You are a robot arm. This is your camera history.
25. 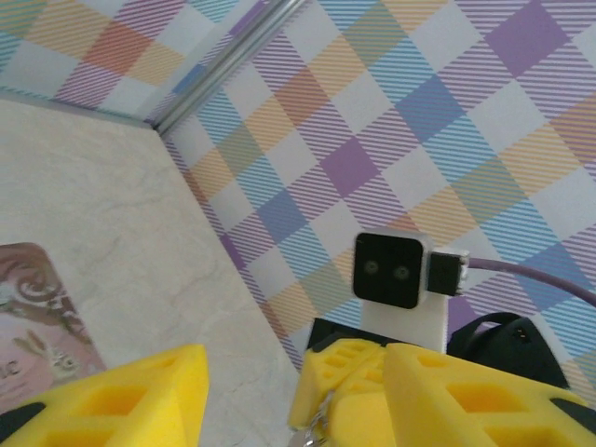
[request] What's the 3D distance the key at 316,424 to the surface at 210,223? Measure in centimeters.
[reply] The distance of the key at 316,424 from the surface at 210,223 is about 66.5 cm.
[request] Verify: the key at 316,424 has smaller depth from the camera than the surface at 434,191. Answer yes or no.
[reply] Yes.
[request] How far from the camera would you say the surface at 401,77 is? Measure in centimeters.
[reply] Along the camera's viewing axis, the surface at 401,77 is 66.6 cm out.
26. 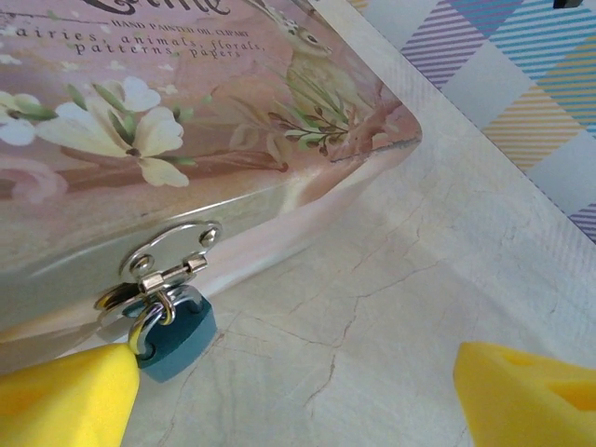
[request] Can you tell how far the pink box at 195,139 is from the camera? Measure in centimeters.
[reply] Along the camera's viewing axis, the pink box at 195,139 is 8.5 cm out.
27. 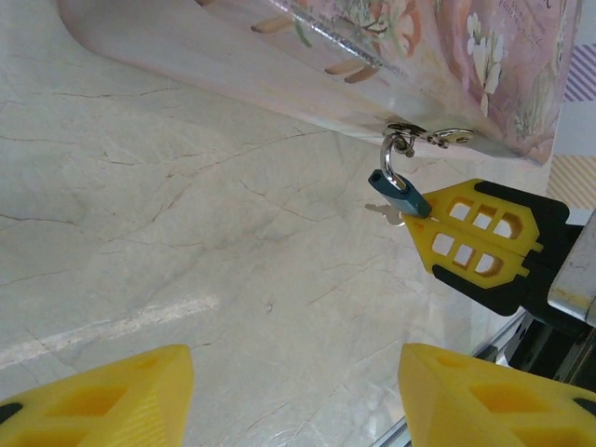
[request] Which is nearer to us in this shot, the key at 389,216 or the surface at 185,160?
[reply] Measured from the camera, the closer of the key at 389,216 and the surface at 185,160 is the surface at 185,160.
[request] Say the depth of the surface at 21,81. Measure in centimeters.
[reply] From the lens, the surface at 21,81 is about 10.7 cm away.
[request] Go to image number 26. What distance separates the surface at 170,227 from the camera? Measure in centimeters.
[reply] The image puts the surface at 170,227 at a depth of 7.2 cm.
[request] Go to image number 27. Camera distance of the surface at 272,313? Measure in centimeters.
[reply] The depth of the surface at 272,313 is 20.0 cm.
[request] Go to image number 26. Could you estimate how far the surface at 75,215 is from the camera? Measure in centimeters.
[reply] The camera is separated from the surface at 75,215 by 6.2 cm.
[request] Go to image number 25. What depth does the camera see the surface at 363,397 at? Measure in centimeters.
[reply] Along the camera's viewing axis, the surface at 363,397 is 13.7 cm out.
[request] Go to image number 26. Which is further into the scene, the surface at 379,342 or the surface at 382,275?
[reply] In terms of distance to the camera, between the surface at 379,342 and the surface at 382,275 the larger belongs to the surface at 382,275.
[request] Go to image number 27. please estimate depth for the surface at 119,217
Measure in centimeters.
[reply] Relative to the camera, the surface at 119,217 sits at a depth of 13.4 cm.
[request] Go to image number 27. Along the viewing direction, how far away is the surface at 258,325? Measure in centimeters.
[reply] Seen from the camera, the surface at 258,325 lies at a depth of 19.4 cm.
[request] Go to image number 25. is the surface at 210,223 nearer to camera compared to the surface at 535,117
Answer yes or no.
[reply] No.
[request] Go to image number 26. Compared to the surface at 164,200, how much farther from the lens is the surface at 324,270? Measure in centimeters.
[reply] The camera's distance to the surface at 324,270 is greater than its distance to the surface at 164,200 by 12.7 cm.
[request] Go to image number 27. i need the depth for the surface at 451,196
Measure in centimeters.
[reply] The camera depth at the surface at 451,196 is 17.6 cm.
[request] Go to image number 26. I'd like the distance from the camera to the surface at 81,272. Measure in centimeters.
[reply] The estimated depth of the surface at 81,272 from the camera is 6.4 cm.
